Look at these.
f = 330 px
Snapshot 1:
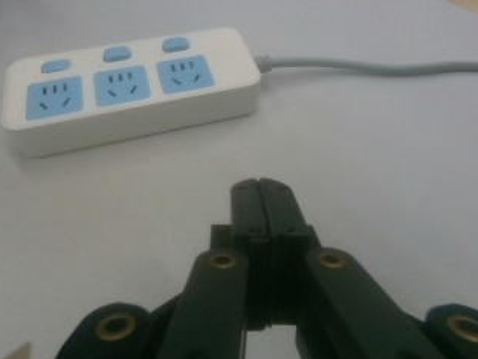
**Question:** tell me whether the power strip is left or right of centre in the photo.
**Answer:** Left.

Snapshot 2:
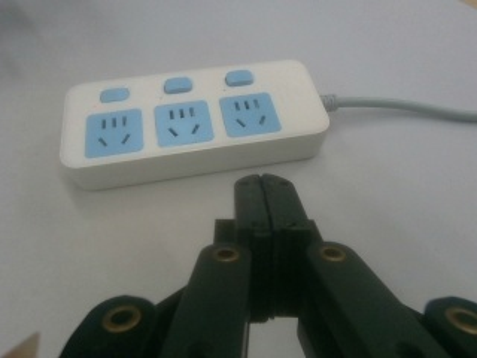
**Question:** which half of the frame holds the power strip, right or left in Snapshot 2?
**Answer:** Left.

